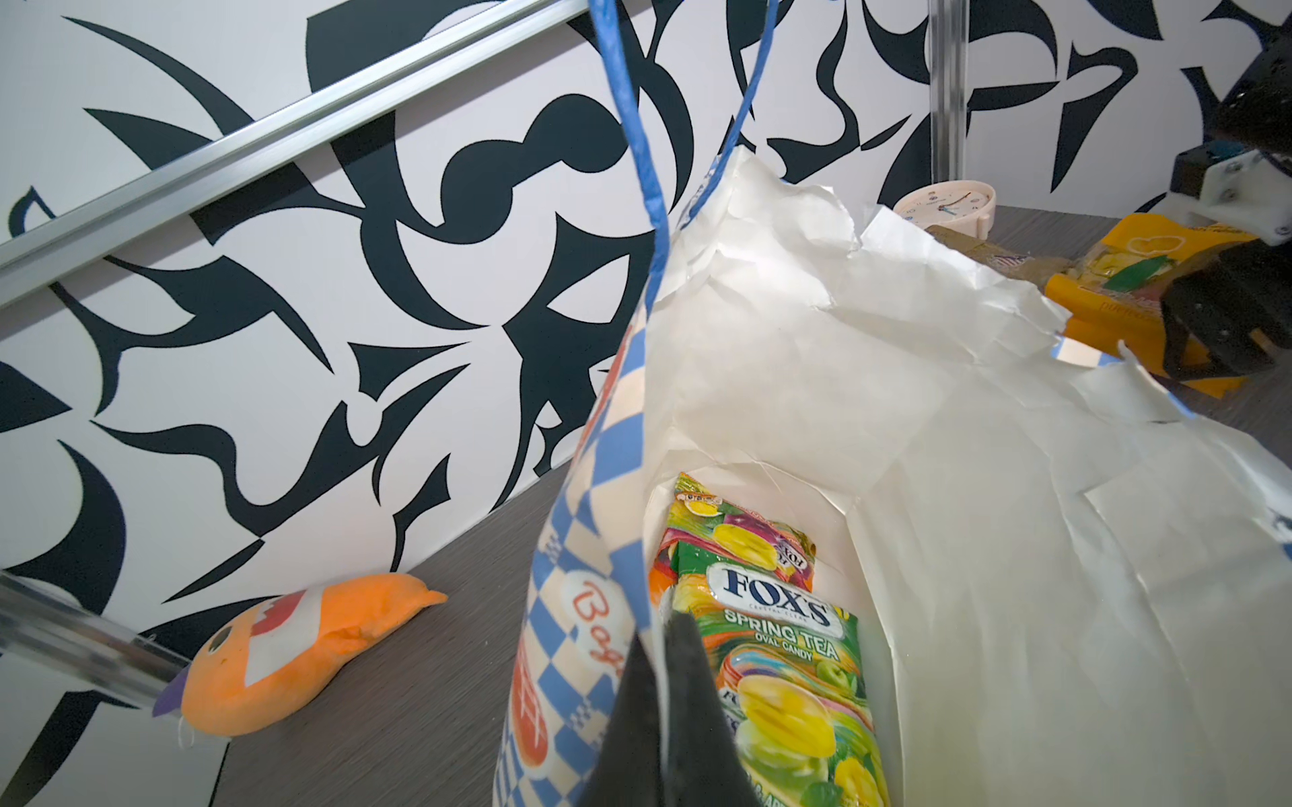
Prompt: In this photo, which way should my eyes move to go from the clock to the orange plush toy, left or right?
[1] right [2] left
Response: 2

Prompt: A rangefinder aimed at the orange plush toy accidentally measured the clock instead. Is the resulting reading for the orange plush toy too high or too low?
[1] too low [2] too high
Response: 2

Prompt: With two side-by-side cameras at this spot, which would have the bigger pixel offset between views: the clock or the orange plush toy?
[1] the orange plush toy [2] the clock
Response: 1

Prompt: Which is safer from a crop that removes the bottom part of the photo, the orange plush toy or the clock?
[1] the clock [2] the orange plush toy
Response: 1

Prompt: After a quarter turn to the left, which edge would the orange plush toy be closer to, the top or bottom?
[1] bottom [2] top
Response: 1

